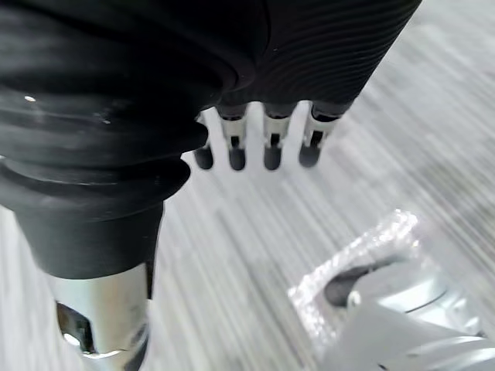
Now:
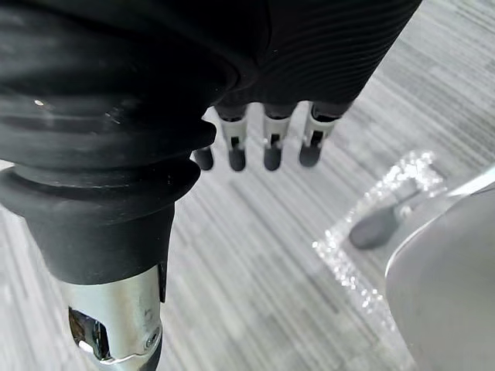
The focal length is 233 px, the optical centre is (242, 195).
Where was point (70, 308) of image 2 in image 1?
on the gripper
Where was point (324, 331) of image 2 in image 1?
out of view
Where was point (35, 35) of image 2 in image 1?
on the gripper
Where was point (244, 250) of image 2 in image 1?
[220, 284]
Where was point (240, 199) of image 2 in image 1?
[224, 232]
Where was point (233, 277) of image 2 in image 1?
[205, 311]
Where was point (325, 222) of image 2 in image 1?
[302, 269]
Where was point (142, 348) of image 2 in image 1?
on the gripper
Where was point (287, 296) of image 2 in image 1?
[255, 340]
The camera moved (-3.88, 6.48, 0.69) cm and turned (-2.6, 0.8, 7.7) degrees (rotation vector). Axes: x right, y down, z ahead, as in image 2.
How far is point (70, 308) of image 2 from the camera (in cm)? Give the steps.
In image 1: it moves with the camera, so can't triangulate
Depth by eye ~ 6.4 cm
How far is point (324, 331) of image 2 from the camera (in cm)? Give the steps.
In image 1: out of view, so can't triangulate
Depth by eye ~ 49.9 cm
